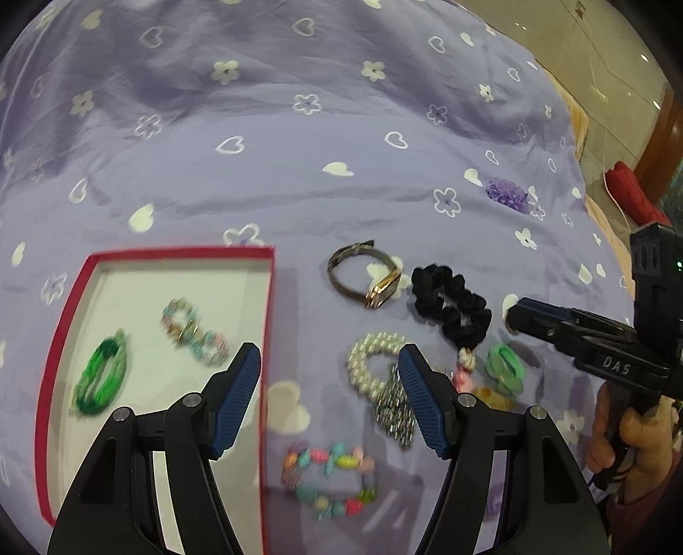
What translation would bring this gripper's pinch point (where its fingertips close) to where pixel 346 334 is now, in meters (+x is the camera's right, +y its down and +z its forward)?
(0.013, 0.007, 0.070)

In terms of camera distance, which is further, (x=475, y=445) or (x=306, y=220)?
(x=306, y=220)

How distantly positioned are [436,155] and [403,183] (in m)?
0.133

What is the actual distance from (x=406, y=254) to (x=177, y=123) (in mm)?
357

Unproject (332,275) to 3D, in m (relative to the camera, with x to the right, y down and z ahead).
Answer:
(0.003, -0.004, 0.224)

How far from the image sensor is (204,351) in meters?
0.179

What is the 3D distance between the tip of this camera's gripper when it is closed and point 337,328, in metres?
0.072

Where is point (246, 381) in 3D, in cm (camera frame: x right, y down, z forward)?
(-3.3, 4.0, 9.5)

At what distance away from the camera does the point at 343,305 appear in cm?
21.5

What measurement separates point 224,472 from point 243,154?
325mm

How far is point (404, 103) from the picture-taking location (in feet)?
1.246

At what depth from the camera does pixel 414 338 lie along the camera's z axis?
204 millimetres

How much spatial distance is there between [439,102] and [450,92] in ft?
0.113

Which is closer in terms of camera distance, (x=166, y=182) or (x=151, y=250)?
(x=151, y=250)

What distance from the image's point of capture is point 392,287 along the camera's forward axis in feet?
0.716

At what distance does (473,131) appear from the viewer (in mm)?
408

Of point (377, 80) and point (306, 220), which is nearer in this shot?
point (306, 220)

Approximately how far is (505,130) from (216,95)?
1.847 ft

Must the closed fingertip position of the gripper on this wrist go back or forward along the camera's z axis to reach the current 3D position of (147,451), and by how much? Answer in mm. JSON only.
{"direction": "back", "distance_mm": 74}

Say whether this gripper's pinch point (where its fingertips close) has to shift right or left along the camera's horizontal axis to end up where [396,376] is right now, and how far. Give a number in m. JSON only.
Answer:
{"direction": "right", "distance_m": 0.050}

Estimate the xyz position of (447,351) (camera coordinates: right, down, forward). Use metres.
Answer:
(0.098, 0.059, 0.199)

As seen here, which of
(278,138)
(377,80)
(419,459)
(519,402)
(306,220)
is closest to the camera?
(419,459)

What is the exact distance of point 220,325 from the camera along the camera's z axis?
0.634ft

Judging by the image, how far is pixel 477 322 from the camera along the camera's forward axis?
0.667ft

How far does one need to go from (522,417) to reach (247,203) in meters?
0.283

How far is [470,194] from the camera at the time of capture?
12.41 inches

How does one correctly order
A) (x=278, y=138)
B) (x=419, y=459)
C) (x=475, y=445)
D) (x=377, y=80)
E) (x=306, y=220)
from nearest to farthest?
(x=475, y=445)
(x=419, y=459)
(x=306, y=220)
(x=278, y=138)
(x=377, y=80)
